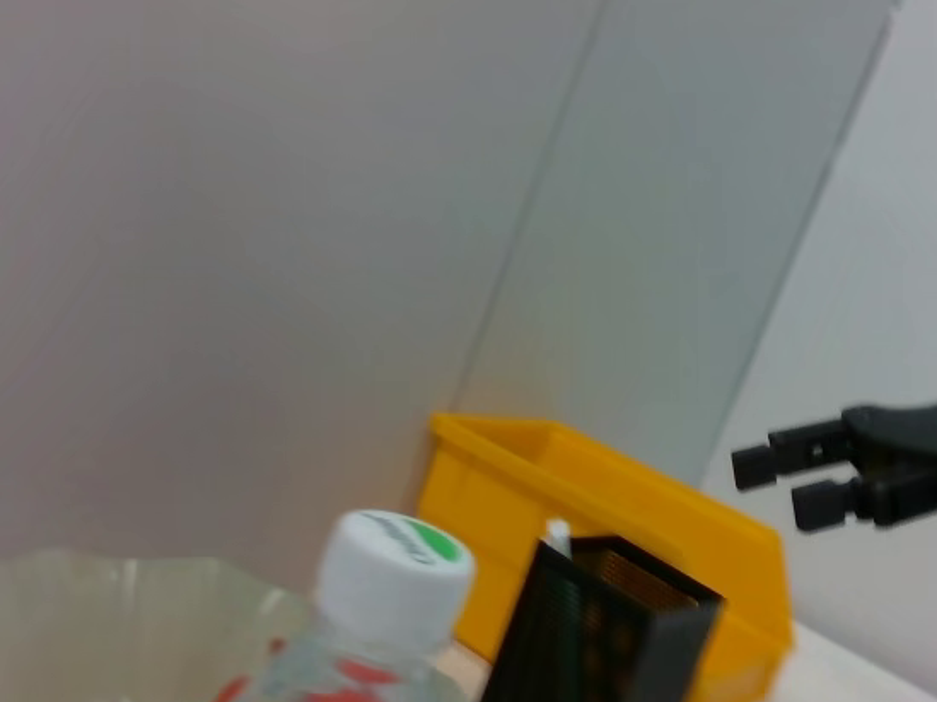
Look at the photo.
Operator: Work out how far the yellow trash can seen at x=506, y=475 is from the camera's viewpoint.
Robot: Approximately 59.9cm.
Operator: Can the hand, opened 2cm, get around the bottle cap seen at x=396, y=576? Write 1 for yes and 0 for no.
Robot: 0
Operator: What's the distance to the pen holder seen at x=608, y=629 from the camera position?
Robot: Roughly 46.4cm.
